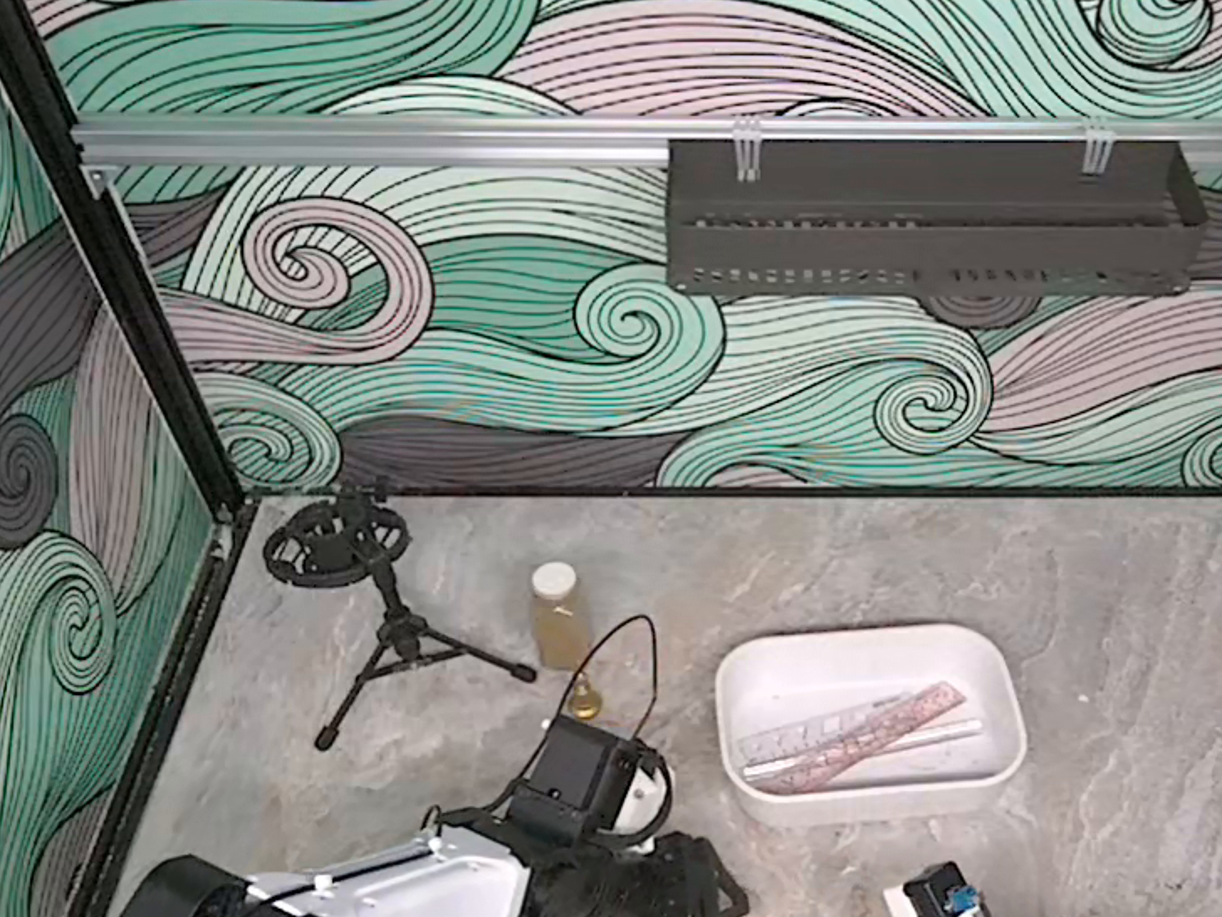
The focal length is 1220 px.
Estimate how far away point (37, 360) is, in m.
0.964
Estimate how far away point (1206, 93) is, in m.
0.962
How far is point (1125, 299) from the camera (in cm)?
111.9
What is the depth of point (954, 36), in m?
0.929
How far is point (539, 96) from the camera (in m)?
0.963
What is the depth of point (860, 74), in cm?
95.0
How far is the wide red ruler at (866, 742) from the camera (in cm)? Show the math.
Physical size ≈ 20.2 cm
Opposite edges: (763, 789), (968, 696)
Size in the image = √((968 - 763)² + (789 - 696)²) = 225 px
Depth = focal length · physical size / size in the image = 1220 · 20.2 / 225 = 109.5 cm
